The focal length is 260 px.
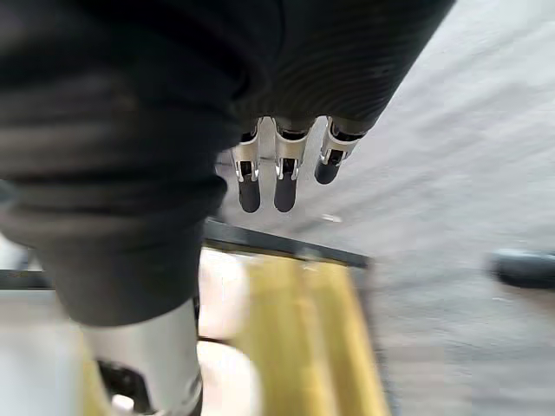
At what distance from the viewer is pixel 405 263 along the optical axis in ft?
1.841

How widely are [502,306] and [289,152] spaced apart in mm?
543

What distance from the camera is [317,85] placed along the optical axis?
0.063m

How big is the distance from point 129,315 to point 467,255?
0.602 meters

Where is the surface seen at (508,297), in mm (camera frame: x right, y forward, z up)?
(415, 449, -141)

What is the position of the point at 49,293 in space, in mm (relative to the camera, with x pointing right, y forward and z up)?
(-313, 369, -108)

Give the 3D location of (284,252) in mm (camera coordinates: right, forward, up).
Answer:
(22, 401, -54)

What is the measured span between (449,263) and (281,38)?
1.949ft

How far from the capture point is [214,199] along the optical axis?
2.41 inches

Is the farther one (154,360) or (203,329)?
(203,329)

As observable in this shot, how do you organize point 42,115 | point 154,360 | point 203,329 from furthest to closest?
point 203,329 → point 154,360 → point 42,115

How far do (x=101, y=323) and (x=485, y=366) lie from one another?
62.4cm

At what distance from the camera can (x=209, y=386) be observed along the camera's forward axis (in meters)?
0.225

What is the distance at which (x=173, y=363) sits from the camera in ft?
0.210

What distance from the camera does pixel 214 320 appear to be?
245 millimetres

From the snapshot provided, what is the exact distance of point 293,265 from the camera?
43.6 cm

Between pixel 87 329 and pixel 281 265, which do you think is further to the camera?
pixel 281 265

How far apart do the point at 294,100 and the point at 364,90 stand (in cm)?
1.8

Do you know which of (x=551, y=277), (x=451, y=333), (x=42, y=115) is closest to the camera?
(x=42, y=115)

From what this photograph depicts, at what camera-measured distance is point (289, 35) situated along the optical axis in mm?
48

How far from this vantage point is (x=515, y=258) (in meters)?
0.439

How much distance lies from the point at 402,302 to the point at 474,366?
15.1 centimetres

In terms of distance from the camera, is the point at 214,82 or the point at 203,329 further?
the point at 203,329
